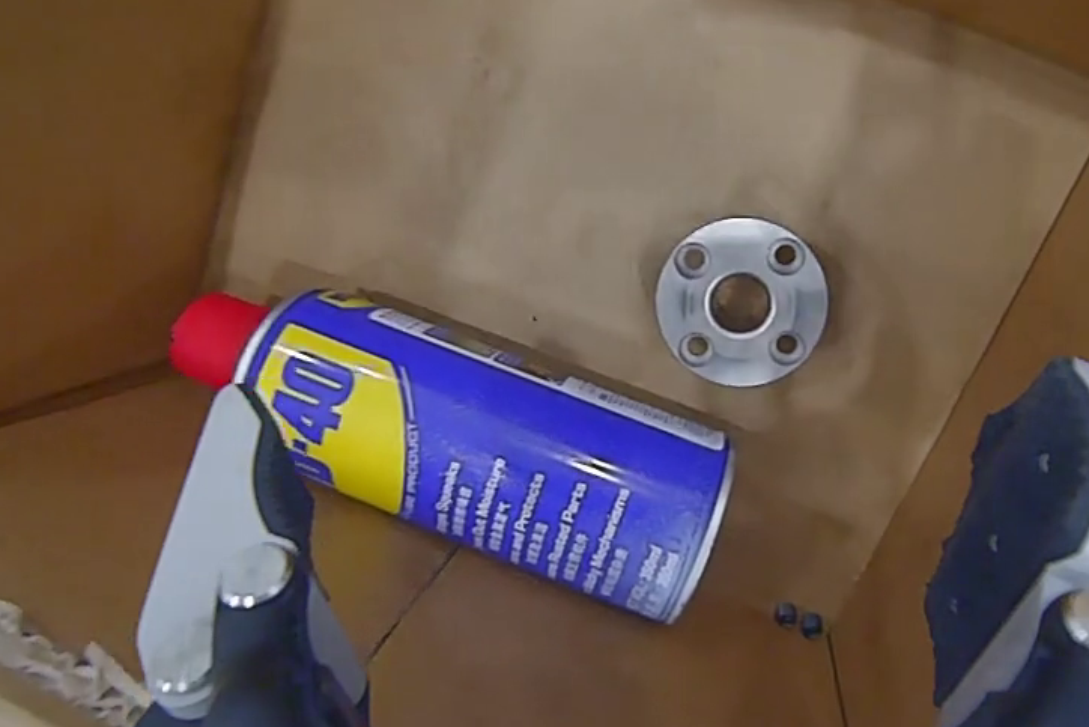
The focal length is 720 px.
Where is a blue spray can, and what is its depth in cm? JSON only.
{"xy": [486, 458], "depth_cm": 21.6}
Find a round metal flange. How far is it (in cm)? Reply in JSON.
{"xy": [745, 303], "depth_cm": 24.4}
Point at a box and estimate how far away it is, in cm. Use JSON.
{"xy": [8, 39], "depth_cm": 17.9}
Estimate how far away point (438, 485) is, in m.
0.219
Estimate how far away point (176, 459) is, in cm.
22.9
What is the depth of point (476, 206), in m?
0.266
